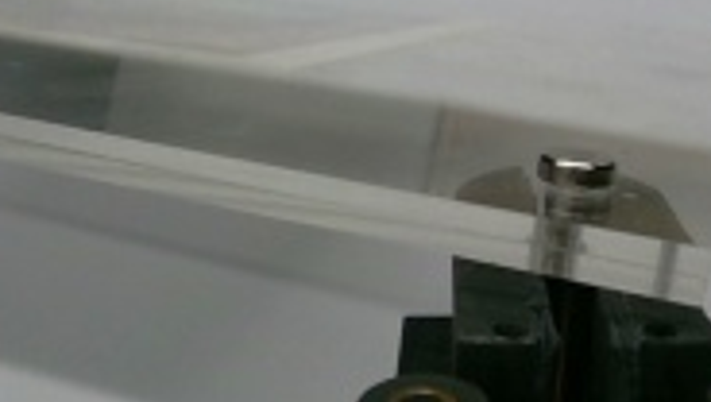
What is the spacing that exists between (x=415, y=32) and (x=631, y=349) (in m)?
0.252

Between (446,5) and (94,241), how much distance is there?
0.160 metres

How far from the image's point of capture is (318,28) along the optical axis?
1.072 feet

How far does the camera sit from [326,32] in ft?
1.064

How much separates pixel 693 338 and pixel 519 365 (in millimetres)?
17

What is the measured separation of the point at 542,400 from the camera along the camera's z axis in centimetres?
7.8

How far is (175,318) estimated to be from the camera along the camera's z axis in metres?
0.225

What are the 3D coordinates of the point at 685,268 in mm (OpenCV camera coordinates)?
(33, 7, 80)

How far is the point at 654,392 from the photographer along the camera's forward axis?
7.5 centimetres

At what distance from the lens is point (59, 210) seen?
0.878 feet

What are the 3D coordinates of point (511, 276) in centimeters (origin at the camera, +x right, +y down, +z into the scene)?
(1.8, 0.8, 9.2)

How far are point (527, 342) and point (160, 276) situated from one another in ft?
0.573

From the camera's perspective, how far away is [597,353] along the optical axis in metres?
0.083

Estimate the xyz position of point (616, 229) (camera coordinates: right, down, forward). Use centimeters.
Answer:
(2.7, 0.3, 8.2)

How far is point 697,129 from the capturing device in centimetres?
24.6

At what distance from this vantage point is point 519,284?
90 millimetres

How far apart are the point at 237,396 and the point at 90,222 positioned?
0.284 ft
